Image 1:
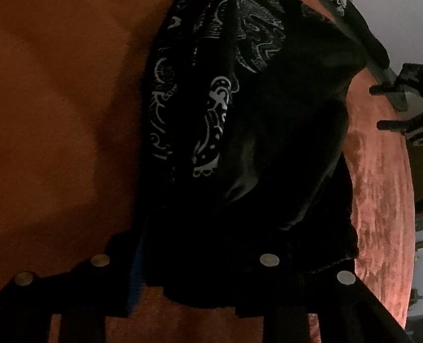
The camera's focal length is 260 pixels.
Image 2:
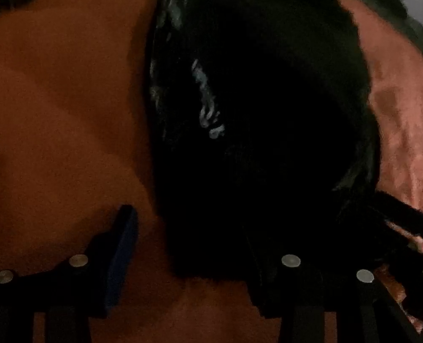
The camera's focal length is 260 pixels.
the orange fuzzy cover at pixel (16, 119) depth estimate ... 0.126 meters
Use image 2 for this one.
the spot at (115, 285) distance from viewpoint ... 0.080 meters
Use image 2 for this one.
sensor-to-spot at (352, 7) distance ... 0.486 meters
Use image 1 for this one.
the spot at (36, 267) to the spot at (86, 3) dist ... 0.172 meters
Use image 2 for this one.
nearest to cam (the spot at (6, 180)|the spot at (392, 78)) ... the spot at (6, 180)
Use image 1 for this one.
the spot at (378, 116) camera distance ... 0.586 meters
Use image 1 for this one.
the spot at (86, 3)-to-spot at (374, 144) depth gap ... 0.345 meters
